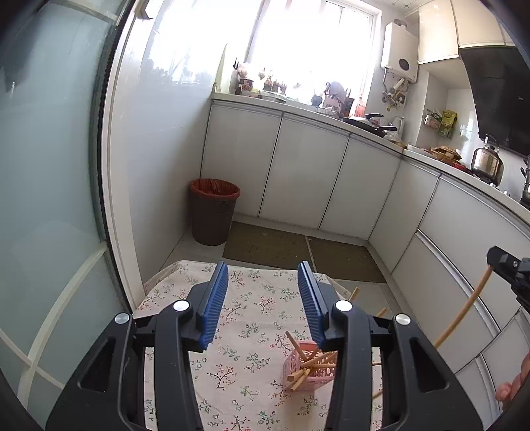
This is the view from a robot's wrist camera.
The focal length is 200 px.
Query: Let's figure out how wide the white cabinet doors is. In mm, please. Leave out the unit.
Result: 395
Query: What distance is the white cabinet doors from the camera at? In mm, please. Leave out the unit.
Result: 1151
